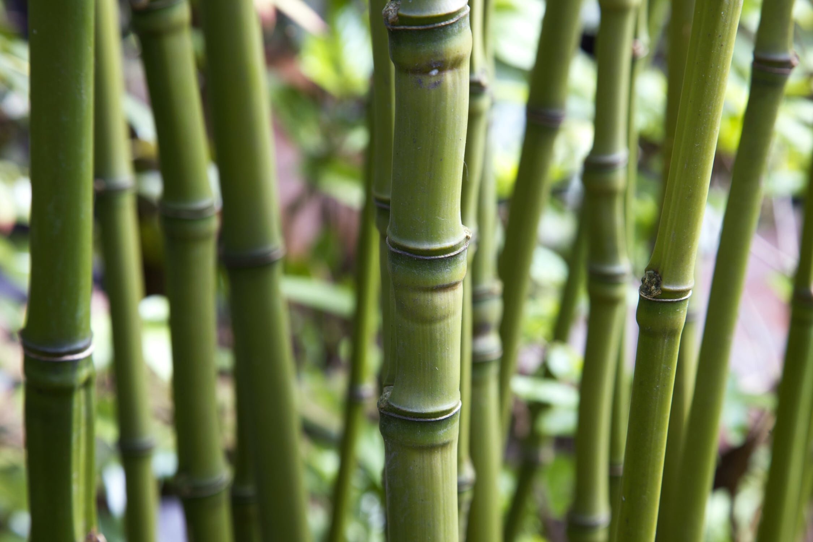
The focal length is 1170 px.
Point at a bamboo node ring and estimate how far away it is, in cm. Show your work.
Pixel: (56, 353)
Opposite edges: (23, 352), (91, 353)
Apparent span = sqrt((91 - 23)^2 + (353 - 352)^2) = 68 px
Physical span: about 2.8 cm
Distance from the camera = focal length * physical span / apparent span = 1170 * 2.8 / 68 = 48.2 cm
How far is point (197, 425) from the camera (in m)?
0.593
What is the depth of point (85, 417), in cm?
49.8
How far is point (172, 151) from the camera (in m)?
0.547
